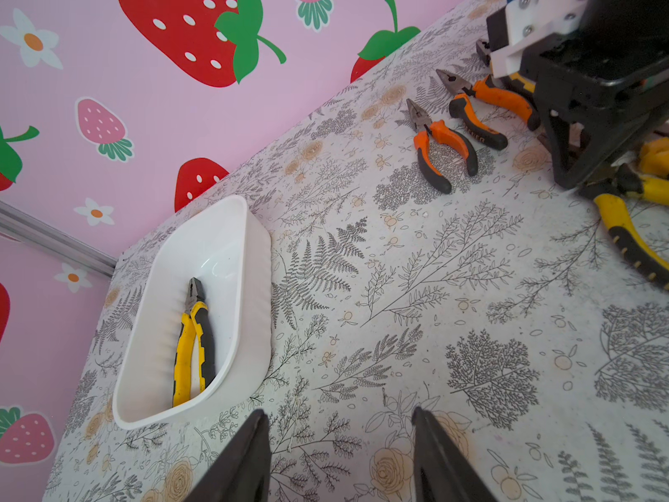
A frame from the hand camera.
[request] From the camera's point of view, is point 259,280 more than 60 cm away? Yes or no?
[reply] no
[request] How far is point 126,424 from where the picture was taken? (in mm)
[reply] 256 mm
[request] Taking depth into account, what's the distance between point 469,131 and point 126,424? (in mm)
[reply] 426 mm
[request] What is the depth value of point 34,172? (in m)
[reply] 0.523 m
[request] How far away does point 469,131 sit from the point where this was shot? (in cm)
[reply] 30.0 cm
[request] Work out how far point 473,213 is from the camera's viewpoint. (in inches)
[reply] 9.9 in
